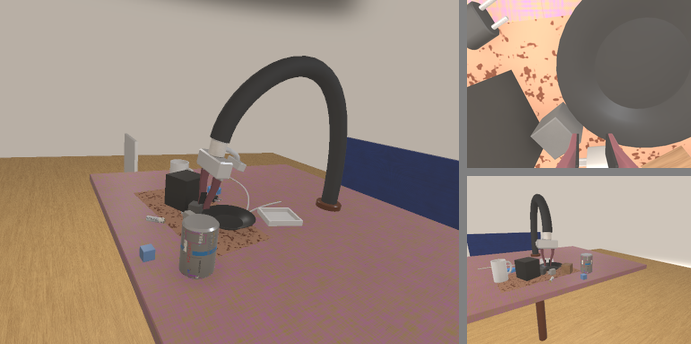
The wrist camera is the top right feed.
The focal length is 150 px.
**In this wrist-cam shot, is the block at (557, 131) on the left or the right side of the fingers? Tell me briefly.**
Going by the photo, left.

**How far left/right, up/down and in/out from the fingertips is the plate at (629, 69)? Round it. Reply in plain English.**
0.04 metres right, 0.06 metres up and 0.03 metres forward in the hand's frame.

**Along the approach axis, how far is the block at (557, 131) ahead of the jaws? Round it. Tell me briefly.**
Around 0.01 metres to go.

